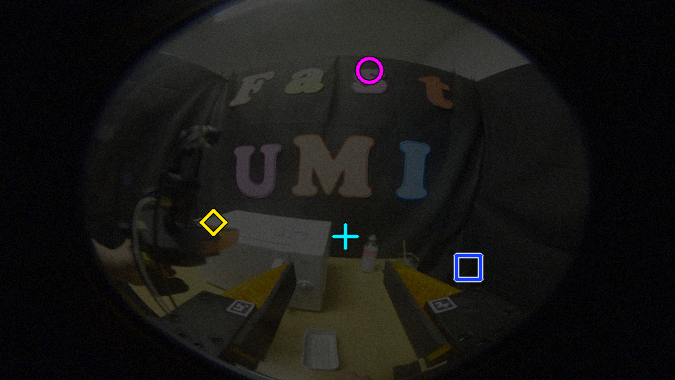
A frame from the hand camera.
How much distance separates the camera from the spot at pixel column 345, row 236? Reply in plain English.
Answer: The distance between the lens and the spot at pixel column 345, row 236 is 790mm.
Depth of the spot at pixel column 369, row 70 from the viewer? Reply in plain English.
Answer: The distance from the camera to the spot at pixel column 369, row 70 is 727mm.
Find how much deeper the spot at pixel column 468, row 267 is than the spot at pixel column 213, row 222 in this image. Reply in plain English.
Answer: How much farther the spot at pixel column 468, row 267 is than the spot at pixel column 213, row 222 from the camera: 205mm.
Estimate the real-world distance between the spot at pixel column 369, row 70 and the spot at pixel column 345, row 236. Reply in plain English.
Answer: The actual distance between the spot at pixel column 369, row 70 and the spot at pixel column 345, row 236 is close to 1058mm.
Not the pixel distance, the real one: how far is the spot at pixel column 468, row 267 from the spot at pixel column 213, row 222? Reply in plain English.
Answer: Measured point to point, the spot at pixel column 468, row 267 and the spot at pixel column 213, row 222 are 1198mm apart.
